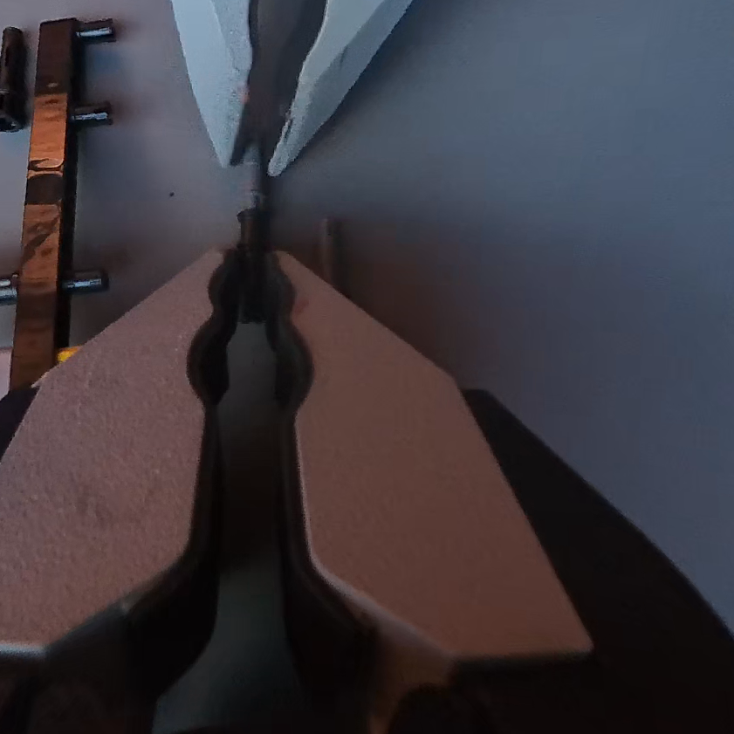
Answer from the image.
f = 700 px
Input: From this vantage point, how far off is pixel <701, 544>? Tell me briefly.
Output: It's 6.3 inches away.
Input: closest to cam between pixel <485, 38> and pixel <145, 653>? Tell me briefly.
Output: Pixel <145, 653> is the nearer one.
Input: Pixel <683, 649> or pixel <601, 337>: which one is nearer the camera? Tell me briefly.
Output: Pixel <683, 649> sits closer.
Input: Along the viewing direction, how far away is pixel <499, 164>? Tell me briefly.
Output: Around 6.6 inches.
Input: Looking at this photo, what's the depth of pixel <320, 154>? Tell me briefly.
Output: About 6.3 inches.
